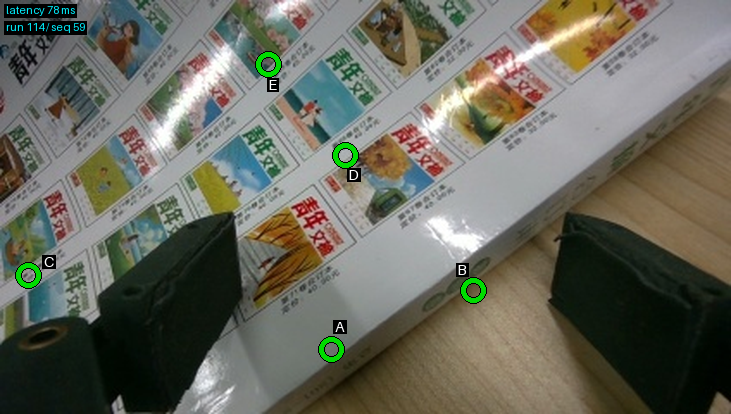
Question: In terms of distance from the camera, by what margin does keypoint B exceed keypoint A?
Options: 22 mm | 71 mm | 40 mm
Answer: 22 mm

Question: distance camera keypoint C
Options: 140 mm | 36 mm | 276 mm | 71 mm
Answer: 140 mm

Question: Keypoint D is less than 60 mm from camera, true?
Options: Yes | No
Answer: No

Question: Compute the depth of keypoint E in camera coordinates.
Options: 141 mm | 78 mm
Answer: 141 mm

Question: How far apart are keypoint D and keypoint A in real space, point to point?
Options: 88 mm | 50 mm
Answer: 50 mm

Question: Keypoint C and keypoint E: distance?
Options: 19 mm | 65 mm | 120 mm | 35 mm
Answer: 120 mm

